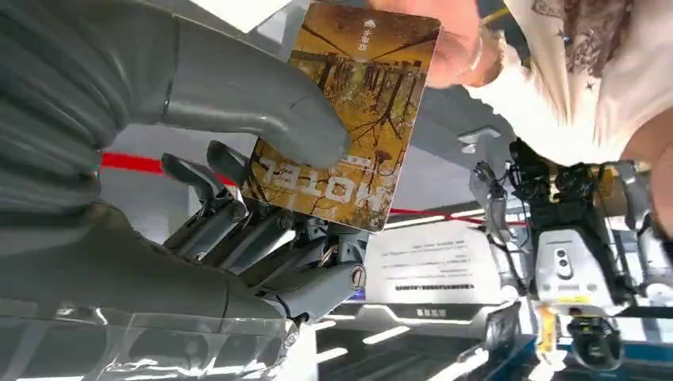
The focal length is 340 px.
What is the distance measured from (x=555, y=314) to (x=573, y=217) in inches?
17.81

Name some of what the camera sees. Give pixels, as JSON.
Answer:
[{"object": "yellow-brown hotel card", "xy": [350, 110]}]

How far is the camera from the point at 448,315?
22.289 feet

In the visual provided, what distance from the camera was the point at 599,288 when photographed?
1.431 m

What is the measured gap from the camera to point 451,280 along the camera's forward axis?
683.1 centimetres

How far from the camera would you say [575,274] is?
148.6cm

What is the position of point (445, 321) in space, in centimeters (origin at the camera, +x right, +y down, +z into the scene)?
(216.1, 254.5, 679.8)

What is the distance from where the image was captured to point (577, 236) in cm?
148.9

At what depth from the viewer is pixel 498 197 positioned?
187.4 centimetres

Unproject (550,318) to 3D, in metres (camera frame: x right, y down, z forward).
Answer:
(0.982, 0.578, 1.565)

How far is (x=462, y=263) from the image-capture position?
679.1cm

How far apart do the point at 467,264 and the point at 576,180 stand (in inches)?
221.47

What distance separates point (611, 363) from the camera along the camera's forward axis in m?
1.497
